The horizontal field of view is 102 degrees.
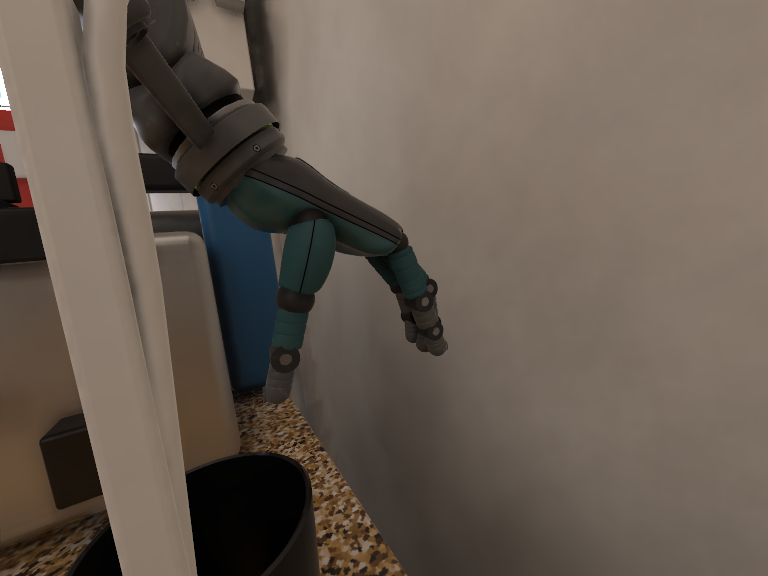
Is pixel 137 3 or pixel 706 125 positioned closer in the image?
pixel 137 3

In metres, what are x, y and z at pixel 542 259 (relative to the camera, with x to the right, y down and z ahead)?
(0.181, -0.033, 0.355)

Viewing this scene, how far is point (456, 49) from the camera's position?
41.4 centimetres

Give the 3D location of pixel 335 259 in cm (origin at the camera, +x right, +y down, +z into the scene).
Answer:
(-14.4, -8.5, 92.2)

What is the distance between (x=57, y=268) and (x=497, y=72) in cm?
44.5

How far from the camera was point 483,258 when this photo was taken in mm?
430

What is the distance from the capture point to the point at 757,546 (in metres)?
0.239

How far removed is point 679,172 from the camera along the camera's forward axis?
24.4 centimetres

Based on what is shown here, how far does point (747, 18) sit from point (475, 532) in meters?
0.697

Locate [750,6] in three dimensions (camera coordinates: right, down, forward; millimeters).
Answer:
(239, -183, 202)

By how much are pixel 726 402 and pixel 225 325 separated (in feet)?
1.871

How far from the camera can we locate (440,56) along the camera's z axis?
0.440 meters

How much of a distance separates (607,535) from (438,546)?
0.445 metres

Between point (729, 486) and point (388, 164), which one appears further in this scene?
point (388, 164)

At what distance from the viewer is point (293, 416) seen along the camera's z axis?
0.421 metres

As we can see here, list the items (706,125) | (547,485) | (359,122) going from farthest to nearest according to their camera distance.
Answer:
(359,122), (547,485), (706,125)

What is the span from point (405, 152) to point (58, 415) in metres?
0.545

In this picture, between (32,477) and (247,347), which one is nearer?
(32,477)

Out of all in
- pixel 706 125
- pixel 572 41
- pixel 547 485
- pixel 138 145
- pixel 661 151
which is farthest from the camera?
pixel 138 145

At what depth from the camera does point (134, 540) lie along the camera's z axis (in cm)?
5.9

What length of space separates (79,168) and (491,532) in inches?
25.85

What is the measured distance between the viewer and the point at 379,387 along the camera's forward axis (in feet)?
2.605

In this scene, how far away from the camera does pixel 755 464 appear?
0.233 meters
